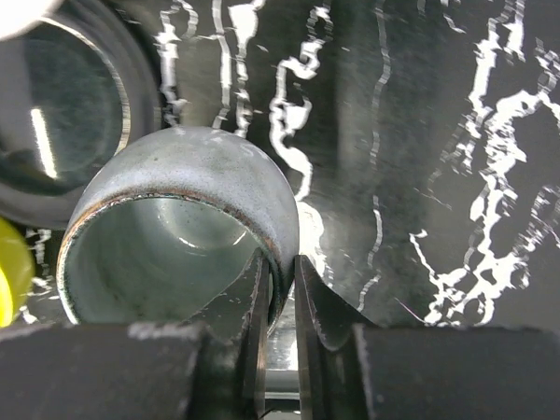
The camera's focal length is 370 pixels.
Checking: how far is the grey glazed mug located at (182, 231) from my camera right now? 20.2 centimetres
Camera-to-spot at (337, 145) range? 23.4 centimetres
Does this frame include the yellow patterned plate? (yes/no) No
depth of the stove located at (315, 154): Not in this picture
